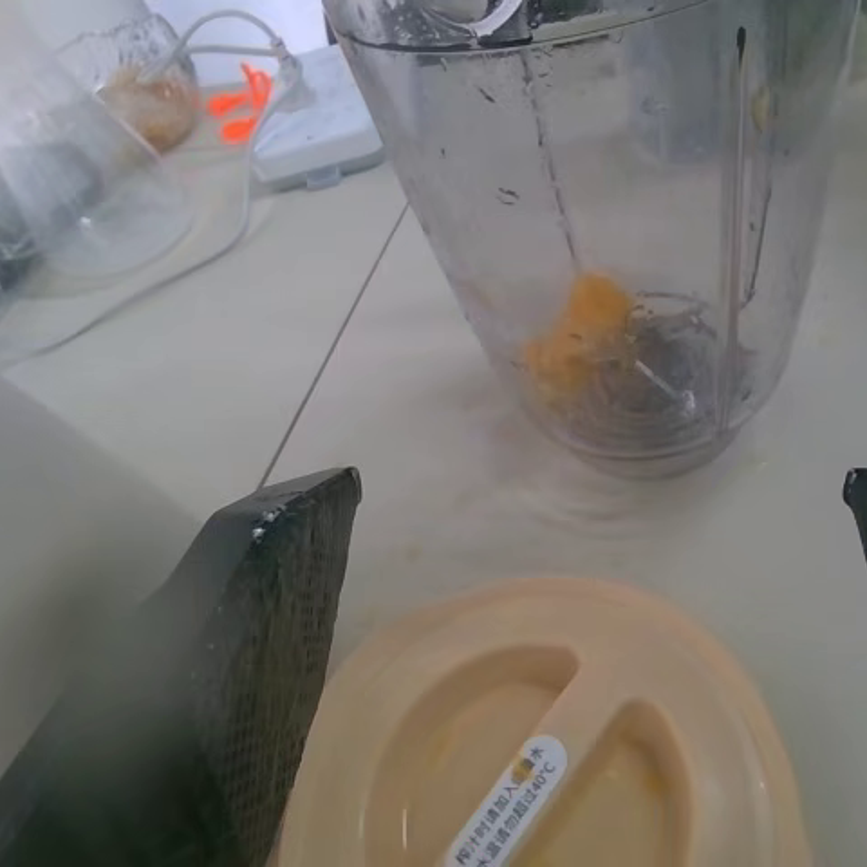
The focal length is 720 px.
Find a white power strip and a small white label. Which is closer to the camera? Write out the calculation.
White power strip: at (311, 145), depth ≈ 44.9 cm
Small white label: at (521, 793), depth ≈ 16.5 cm
Comparison: 16.5 < 44.9
Closer to the camera: small white label
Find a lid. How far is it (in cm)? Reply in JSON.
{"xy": [544, 721], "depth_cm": 17.6}
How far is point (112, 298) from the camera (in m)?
0.416
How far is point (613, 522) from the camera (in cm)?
24.2
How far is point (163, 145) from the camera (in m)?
0.543
